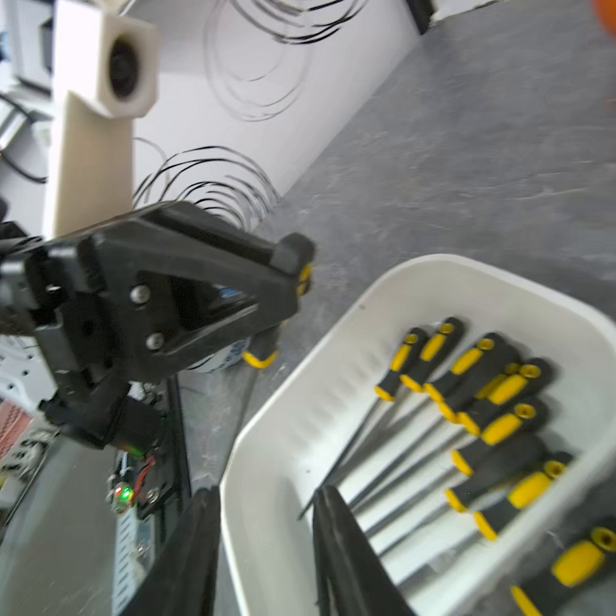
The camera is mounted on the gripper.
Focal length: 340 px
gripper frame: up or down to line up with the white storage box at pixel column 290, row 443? Move the gripper down.
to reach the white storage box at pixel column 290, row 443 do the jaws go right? Yes.
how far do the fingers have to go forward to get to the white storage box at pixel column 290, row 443 Around 6.1 in to go.
